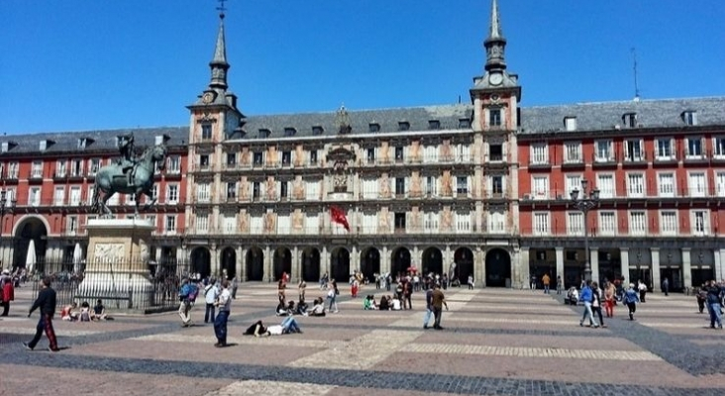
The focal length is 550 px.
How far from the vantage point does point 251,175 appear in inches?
2243

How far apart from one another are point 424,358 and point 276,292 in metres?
26.8

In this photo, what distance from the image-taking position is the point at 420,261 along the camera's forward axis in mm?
51406

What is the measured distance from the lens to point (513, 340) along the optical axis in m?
15.2

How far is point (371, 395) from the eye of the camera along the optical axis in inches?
340

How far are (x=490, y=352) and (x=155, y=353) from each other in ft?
25.0

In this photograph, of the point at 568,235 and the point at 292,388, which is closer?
the point at 292,388

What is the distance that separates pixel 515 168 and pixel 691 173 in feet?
47.0

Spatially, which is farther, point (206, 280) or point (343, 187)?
point (343, 187)

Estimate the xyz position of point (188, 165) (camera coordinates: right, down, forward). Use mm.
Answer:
(-18340, -3396, 58500)

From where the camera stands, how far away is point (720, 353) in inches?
523

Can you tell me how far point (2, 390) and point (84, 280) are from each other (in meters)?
14.2

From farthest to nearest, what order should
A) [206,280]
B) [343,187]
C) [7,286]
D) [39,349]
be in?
[343,187], [206,280], [7,286], [39,349]

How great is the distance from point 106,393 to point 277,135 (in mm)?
51544

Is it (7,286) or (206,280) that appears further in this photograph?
(206,280)

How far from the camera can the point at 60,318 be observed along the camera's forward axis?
1952cm

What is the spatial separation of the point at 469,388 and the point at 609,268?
4410cm

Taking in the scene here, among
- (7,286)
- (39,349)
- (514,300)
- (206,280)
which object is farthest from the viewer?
(206,280)

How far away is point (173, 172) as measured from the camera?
5944 cm

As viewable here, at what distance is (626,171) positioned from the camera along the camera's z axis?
48.2 m

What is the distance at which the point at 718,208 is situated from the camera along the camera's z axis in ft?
150

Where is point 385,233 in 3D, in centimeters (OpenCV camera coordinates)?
(221, 334, 5272)

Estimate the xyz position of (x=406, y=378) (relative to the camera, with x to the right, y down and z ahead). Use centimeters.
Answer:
(79, 324, 995)
